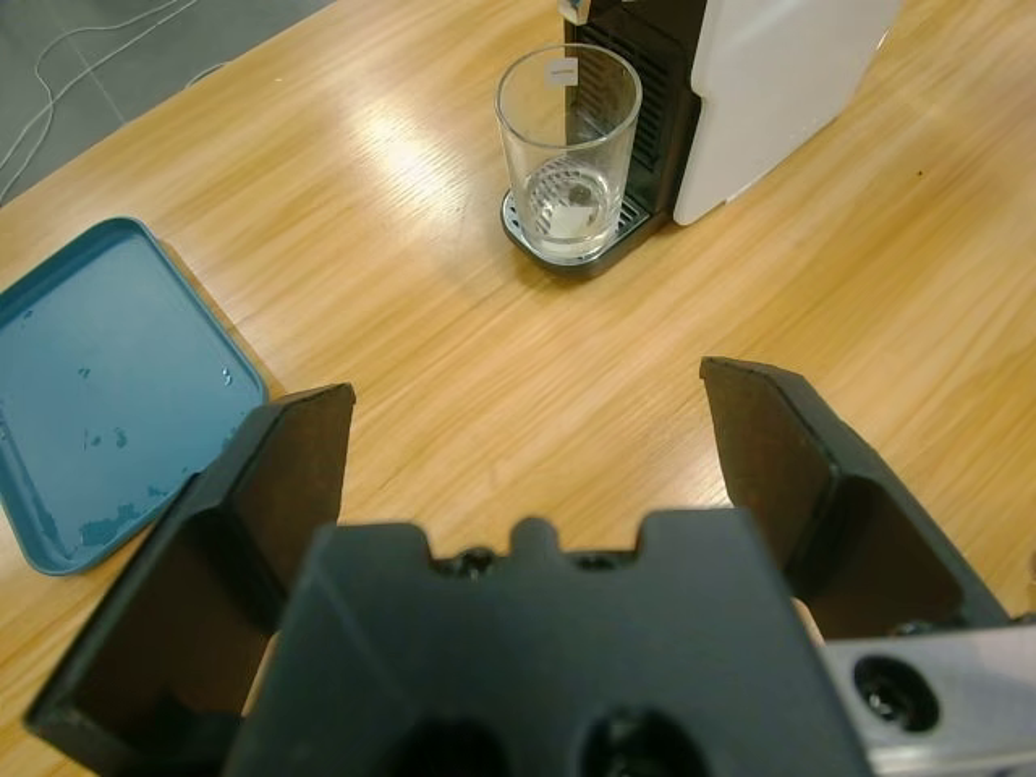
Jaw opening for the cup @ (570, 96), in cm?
roughly 6.7 cm
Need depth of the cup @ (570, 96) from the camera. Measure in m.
roughly 0.269 m
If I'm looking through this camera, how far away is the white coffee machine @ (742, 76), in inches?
roughly 9.3 in
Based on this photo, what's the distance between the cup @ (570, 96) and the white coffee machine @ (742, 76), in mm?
roughly 89 mm
